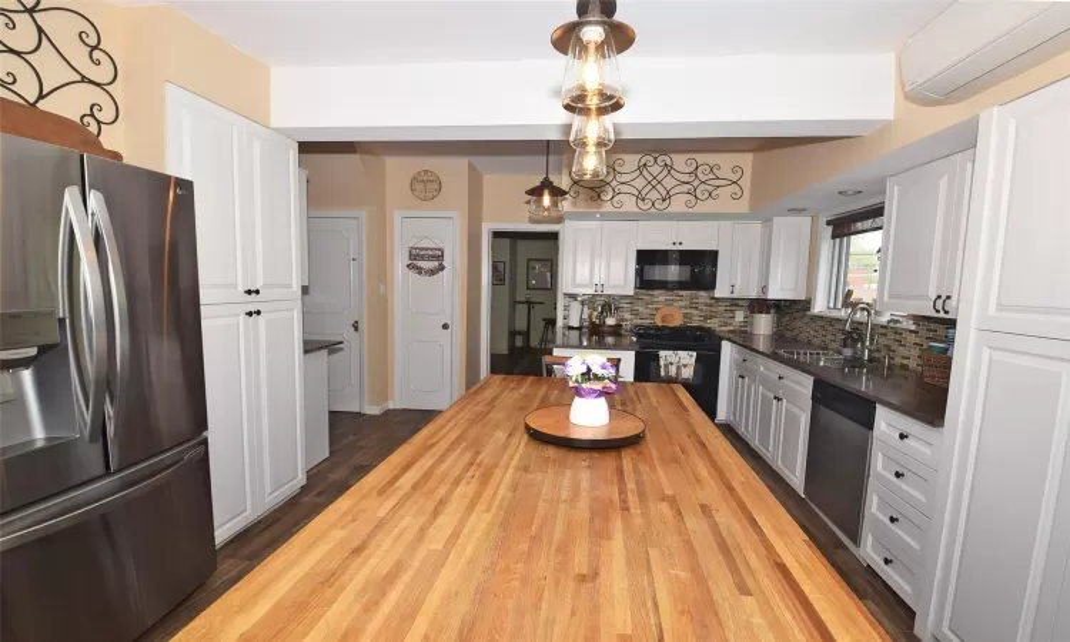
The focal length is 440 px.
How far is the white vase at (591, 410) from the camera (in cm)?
167.1
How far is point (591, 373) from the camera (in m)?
1.612
